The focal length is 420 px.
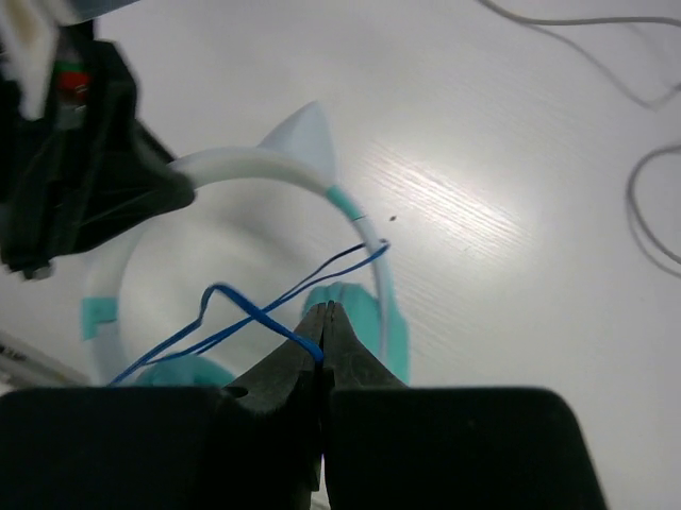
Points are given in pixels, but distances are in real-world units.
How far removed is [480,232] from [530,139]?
0.093 meters

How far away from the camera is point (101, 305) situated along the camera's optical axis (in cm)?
23.1

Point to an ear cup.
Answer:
[378, 319]

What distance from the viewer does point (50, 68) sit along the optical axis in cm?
12.3

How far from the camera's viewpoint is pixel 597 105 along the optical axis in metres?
0.369

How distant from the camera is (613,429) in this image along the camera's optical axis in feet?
1.199

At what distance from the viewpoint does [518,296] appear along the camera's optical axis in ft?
1.186

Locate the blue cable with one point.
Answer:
(245, 308)

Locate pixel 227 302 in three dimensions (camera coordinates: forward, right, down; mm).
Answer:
(343, -94, 36)

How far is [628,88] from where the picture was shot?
0.371 metres

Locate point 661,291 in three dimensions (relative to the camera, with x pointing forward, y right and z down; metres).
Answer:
(0.371, 0.284, 0.030)

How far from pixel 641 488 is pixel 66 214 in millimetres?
476

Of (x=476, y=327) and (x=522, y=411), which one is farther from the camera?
(x=476, y=327)

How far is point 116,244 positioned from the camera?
237 millimetres

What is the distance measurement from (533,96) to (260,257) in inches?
10.83

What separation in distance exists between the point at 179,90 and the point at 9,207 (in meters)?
0.230

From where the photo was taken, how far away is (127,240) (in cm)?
24.4

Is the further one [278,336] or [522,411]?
[278,336]

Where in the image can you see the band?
(245, 165)
